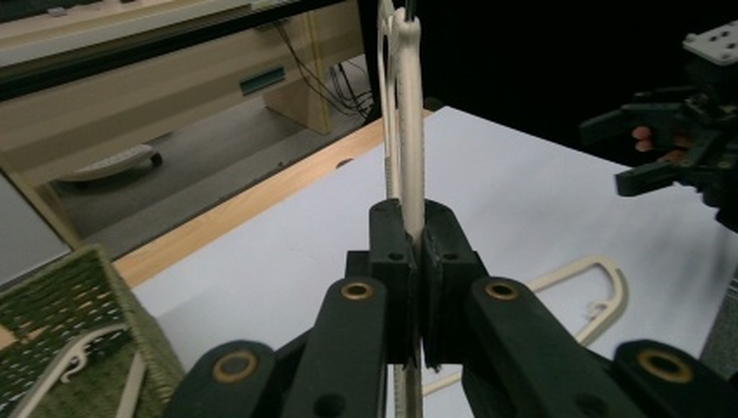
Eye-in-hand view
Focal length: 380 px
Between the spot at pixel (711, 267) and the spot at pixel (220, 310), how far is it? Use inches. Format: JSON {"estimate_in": 21.6}
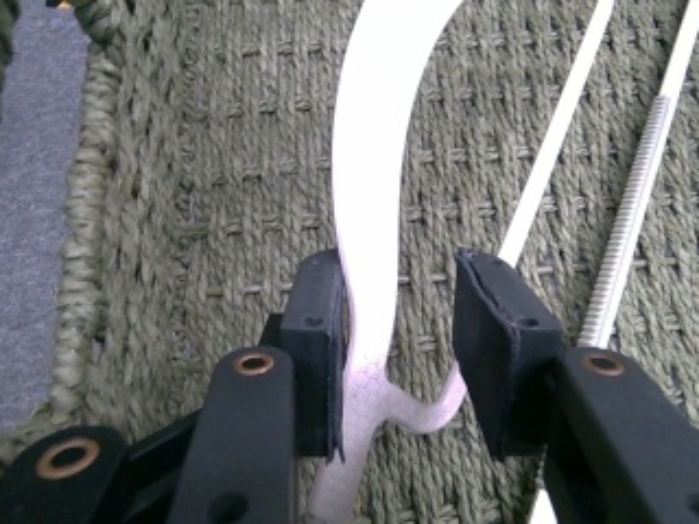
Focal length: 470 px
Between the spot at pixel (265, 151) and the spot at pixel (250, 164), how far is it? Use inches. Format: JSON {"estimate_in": 0.3}
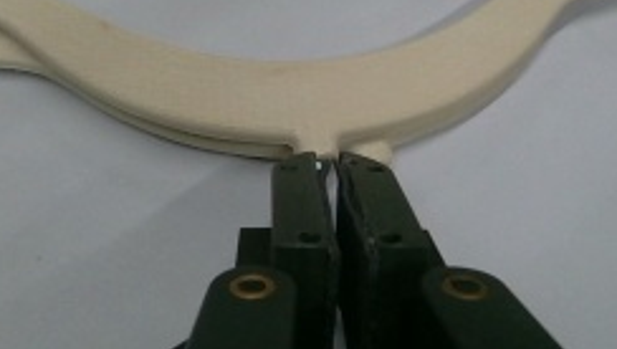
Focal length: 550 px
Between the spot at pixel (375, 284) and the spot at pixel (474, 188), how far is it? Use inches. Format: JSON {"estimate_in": 2.2}
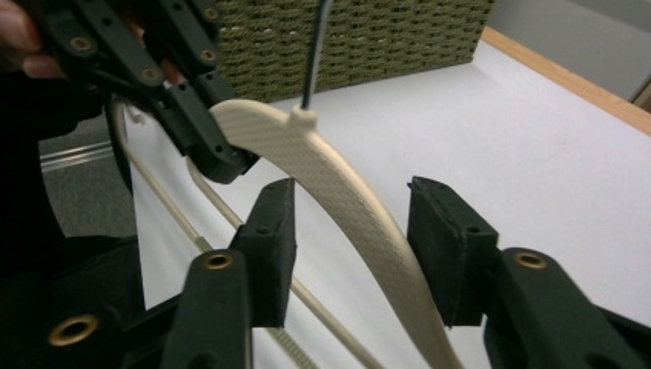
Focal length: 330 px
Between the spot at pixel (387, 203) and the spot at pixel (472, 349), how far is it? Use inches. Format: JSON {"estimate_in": 4.6}
